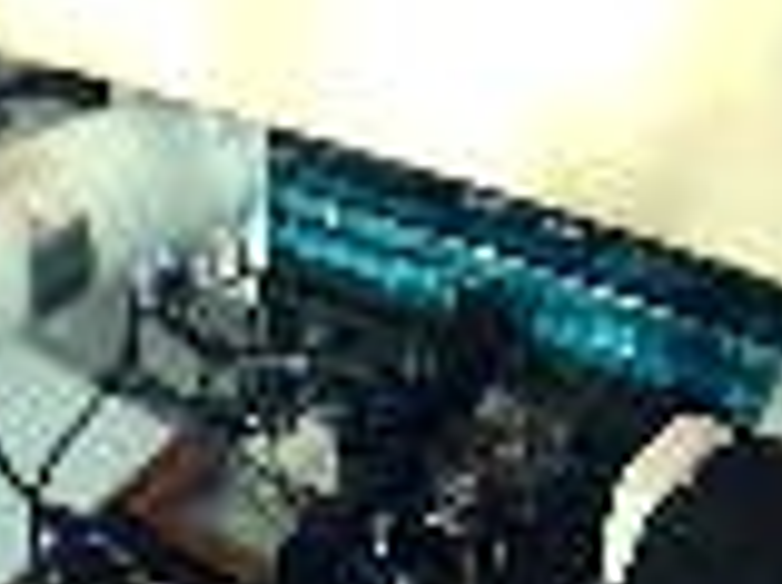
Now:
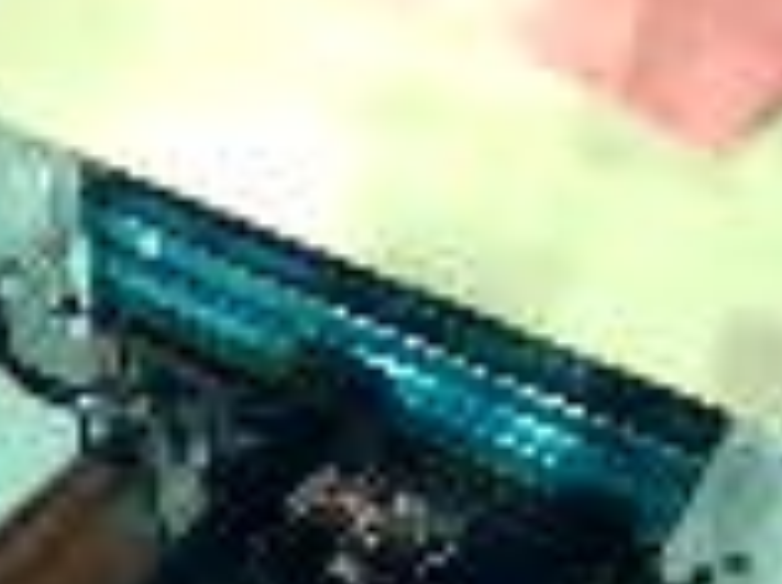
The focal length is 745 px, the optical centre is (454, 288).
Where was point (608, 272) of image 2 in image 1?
[721, 190]
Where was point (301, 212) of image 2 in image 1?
[494, 163]
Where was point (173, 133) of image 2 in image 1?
[389, 109]
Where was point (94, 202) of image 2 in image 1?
[275, 177]
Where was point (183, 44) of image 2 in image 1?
[404, 42]
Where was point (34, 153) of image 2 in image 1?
[228, 128]
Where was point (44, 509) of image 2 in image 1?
[117, 510]
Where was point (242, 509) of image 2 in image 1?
[432, 401]
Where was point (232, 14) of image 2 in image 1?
[449, 21]
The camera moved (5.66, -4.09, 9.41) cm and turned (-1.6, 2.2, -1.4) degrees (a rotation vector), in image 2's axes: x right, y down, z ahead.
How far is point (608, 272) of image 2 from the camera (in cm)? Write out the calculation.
In image 1: (721, 190)
Lens distortion: too large to triangulate
Depth ≈ 20.2 cm
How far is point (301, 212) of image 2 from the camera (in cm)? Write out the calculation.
In image 1: (494, 163)
Lens distortion: small
Without the rotation = (494, 163) rotated by (1.6, -2.2, 1.4) degrees = (469, 142)
Parallax in x = 469 - 301 = 168 px
Pixels from centre = 469 - 454 = 15 px
Depth = (focal length · move right - pixels from centre · move ahead) / parallax = (745 · 5.66 - 15 · 9.41) / 168 = (4216.7 - 141.15) / 168 = 4075.55 / 168 = 24.3 cm
